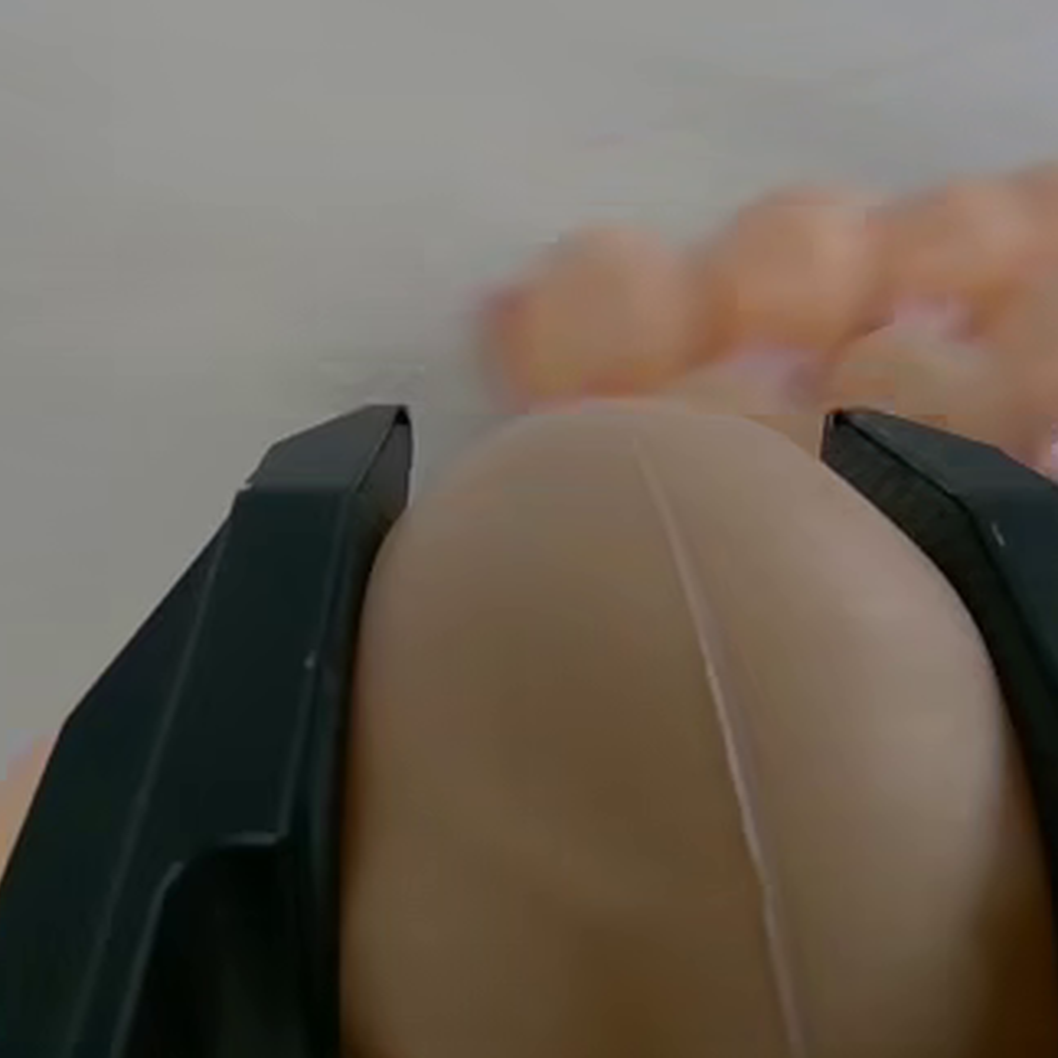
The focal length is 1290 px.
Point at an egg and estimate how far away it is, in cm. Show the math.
Position in the image: (693, 866)
Opposite edges: (347, 773), (1023, 773)
Size in pixels = 1023 - 347 = 676 px
Actual size: about 3.4 cm
Depth = focal length * actual size / size in pixels = 1290 * 3.4 / 676 = 6.5 cm
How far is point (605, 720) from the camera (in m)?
0.064
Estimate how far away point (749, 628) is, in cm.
6.5
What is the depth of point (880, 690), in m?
0.064
